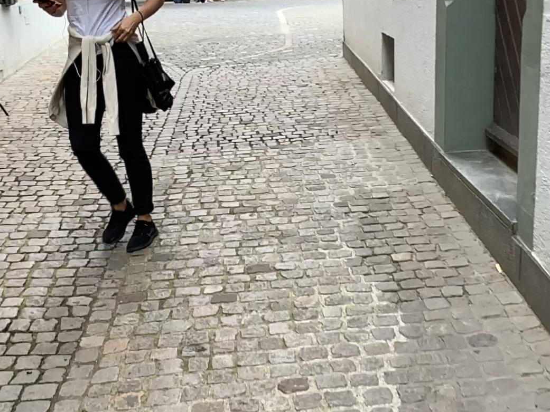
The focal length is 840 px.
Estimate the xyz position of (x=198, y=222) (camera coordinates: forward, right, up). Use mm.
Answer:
(4200, -373, -85)

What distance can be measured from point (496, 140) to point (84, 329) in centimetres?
229

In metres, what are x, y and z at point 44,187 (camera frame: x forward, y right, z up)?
(4.95, -1.33, 0.11)

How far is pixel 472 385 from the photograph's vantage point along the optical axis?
260cm

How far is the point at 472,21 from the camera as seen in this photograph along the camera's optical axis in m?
4.35

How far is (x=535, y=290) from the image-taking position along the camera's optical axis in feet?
9.65

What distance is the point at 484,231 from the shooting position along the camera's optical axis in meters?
3.64

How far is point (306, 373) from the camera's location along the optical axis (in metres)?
2.74

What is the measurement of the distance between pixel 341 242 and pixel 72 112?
1349 mm

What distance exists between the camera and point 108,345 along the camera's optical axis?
3.03 meters

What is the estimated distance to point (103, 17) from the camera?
12.2 feet

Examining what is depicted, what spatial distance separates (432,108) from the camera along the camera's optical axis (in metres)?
4.83

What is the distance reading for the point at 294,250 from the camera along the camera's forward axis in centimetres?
377

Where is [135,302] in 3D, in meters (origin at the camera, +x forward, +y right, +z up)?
(3.37, -0.55, -0.38)
